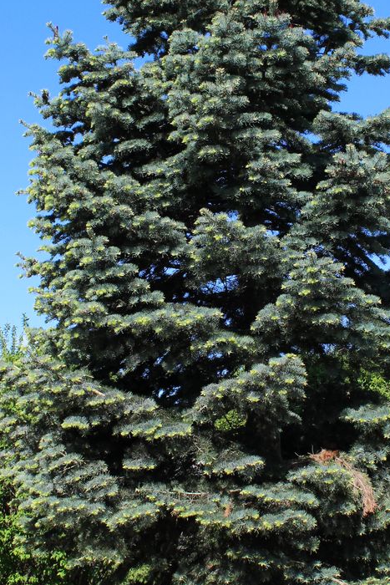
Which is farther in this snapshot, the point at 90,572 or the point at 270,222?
the point at 90,572

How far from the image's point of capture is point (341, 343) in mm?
8127

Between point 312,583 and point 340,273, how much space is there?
2898 millimetres

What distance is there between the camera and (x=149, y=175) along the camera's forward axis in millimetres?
8993

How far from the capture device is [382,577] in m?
7.79

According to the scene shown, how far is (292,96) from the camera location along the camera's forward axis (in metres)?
9.16

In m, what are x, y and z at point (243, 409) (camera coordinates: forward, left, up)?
(7.50, -0.45, -1.07)

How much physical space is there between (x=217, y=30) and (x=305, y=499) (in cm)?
450

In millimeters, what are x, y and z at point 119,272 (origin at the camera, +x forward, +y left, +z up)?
(7508, 697, 195)

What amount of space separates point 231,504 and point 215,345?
1.43 m

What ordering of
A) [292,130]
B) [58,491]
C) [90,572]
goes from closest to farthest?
[58,491]
[292,130]
[90,572]

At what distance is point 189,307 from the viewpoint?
7.75 meters

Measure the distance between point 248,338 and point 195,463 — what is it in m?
1.36

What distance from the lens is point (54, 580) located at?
44.4 feet

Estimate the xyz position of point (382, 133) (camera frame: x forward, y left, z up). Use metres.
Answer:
(8.75, -2.07, 1.76)

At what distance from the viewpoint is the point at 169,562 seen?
8194 millimetres

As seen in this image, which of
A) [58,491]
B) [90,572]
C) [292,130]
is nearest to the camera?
[58,491]

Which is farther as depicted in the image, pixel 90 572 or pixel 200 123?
pixel 90 572

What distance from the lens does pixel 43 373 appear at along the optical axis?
302 inches

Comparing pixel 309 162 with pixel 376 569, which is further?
pixel 309 162

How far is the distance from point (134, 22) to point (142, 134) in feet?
5.81

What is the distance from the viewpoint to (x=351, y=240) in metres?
8.61

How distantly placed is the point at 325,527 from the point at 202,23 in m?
5.73
